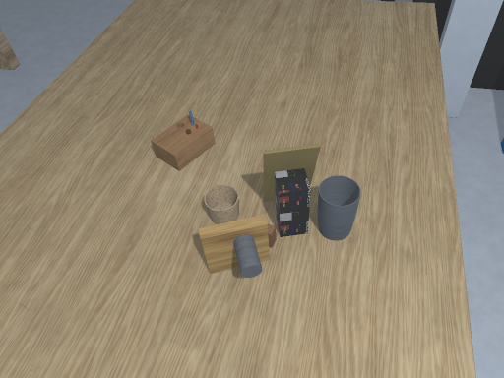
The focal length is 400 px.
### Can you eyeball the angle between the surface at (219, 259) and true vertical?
0 degrees.

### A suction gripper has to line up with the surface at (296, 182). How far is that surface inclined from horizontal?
0 degrees.

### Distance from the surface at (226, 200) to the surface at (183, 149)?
0.154 metres.

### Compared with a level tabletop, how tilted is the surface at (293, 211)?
90 degrees.

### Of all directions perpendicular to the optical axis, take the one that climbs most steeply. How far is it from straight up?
48 degrees.

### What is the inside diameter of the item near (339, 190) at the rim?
0.066 metres.

